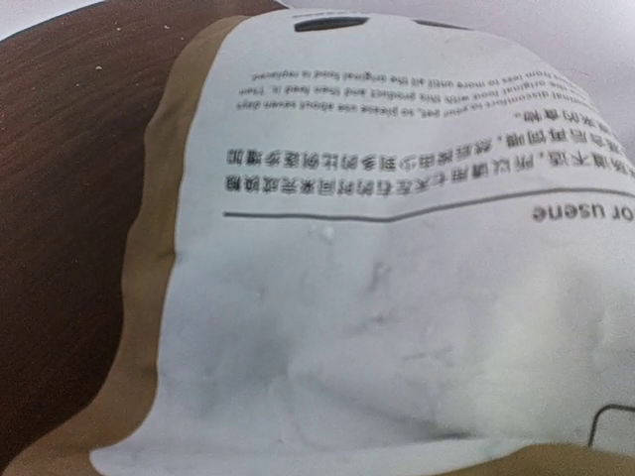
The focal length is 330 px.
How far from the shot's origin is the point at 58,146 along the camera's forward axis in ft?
0.635

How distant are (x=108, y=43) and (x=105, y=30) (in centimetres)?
3.5

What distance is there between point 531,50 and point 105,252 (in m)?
0.536

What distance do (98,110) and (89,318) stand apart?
0.587 feet

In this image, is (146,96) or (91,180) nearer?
(91,180)

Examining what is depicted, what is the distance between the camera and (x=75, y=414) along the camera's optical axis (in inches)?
5.17

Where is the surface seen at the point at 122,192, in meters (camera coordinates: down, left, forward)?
(-0.039, 0.142, 0.201)

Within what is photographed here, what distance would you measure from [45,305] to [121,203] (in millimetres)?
86

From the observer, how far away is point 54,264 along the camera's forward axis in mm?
161

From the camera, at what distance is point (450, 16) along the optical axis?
0.380m

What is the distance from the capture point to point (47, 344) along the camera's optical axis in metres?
0.140

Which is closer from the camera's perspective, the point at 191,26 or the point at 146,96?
the point at 146,96

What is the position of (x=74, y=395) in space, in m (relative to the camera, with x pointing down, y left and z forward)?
(0.081, 0.138, 0.135)

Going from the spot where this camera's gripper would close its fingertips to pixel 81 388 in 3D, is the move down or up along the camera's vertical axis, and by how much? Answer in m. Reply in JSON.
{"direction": "down", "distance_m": 0.024}

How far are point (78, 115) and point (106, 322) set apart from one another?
181 millimetres

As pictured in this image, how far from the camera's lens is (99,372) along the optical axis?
148 millimetres

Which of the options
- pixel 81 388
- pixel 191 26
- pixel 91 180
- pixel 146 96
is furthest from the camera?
pixel 191 26

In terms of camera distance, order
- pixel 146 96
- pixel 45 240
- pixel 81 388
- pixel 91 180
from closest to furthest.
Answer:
pixel 81 388
pixel 45 240
pixel 91 180
pixel 146 96

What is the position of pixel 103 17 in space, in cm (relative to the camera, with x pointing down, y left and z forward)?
(-28.5, 27.5, 28.1)

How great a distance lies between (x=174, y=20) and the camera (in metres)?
0.320

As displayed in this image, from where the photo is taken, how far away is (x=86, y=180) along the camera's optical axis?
0.193 metres

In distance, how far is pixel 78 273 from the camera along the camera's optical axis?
0.166m

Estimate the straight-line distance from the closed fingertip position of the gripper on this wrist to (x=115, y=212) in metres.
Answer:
0.190

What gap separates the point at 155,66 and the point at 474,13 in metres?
0.419

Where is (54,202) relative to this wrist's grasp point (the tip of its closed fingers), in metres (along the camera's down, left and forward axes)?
(-0.084, 0.188, 0.083)
